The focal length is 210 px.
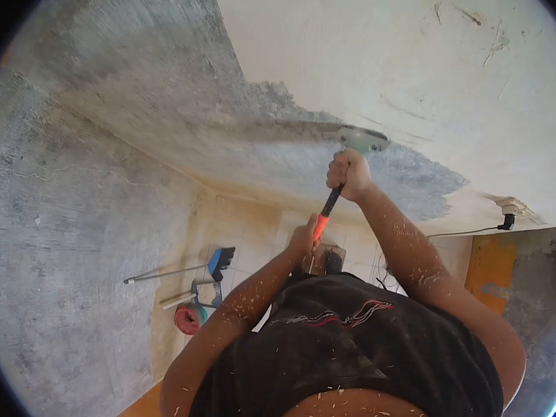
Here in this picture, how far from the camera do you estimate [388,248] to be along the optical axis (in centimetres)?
35.3

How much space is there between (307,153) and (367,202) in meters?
0.242

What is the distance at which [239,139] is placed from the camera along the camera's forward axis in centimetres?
57.1

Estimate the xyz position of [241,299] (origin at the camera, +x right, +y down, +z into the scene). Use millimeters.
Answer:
(-75, 179, 393)

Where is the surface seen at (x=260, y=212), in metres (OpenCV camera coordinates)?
(-0.152, 0.034, 1.883)

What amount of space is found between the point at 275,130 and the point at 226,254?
157.7 centimetres

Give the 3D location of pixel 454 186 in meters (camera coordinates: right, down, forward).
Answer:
(0.454, -0.062, 0.412)

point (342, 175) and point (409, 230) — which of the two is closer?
point (409, 230)

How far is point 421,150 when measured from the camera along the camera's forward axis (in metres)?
0.342

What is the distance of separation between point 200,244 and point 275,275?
1.529 m

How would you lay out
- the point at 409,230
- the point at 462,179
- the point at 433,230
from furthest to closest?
the point at 433,230, the point at 462,179, the point at 409,230

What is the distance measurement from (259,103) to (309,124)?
10.9 centimetres

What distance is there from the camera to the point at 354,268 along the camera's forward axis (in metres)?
1.721

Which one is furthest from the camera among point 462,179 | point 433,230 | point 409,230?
point 433,230

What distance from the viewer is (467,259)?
1.482 m

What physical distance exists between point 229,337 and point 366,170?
0.359 m

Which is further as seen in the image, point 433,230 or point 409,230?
point 433,230

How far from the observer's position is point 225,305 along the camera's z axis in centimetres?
38.4

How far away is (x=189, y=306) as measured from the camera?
5.851 ft

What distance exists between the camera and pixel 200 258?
185.2 centimetres

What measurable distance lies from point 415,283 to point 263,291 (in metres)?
0.297

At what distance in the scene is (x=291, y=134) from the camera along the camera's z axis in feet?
1.532
